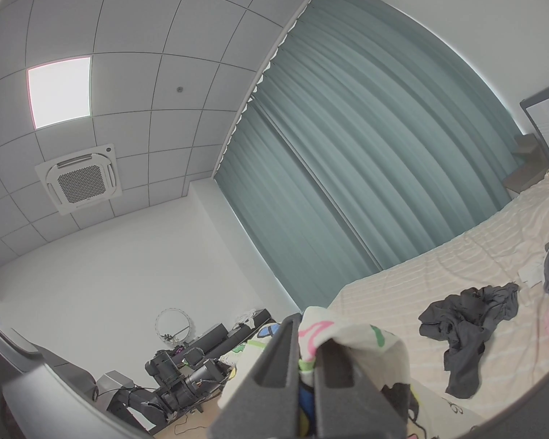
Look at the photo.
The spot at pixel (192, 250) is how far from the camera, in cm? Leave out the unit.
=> 290.8
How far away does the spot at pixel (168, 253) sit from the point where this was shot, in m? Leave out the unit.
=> 2.713
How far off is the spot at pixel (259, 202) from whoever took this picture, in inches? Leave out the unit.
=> 105.1
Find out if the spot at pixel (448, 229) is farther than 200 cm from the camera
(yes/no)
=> no
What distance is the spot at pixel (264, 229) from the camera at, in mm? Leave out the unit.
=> 2776
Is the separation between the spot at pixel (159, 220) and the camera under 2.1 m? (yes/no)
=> no
